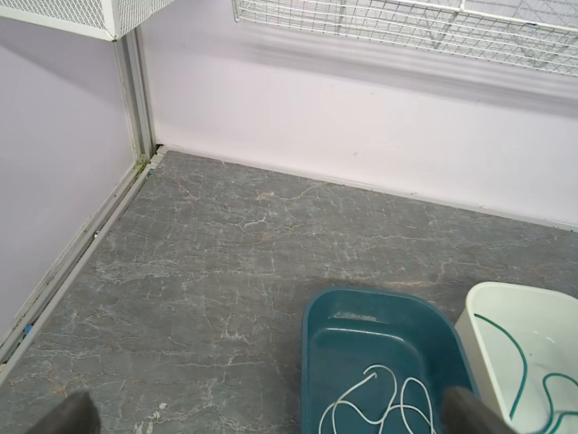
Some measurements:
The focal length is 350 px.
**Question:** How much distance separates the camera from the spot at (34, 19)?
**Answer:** 259 mm

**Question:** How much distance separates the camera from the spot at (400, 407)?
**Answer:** 379 mm

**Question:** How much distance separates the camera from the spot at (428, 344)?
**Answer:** 410 mm

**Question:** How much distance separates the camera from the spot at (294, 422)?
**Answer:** 356 mm

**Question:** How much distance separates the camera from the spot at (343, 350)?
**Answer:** 412 mm

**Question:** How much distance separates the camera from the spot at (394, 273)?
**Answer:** 515 mm

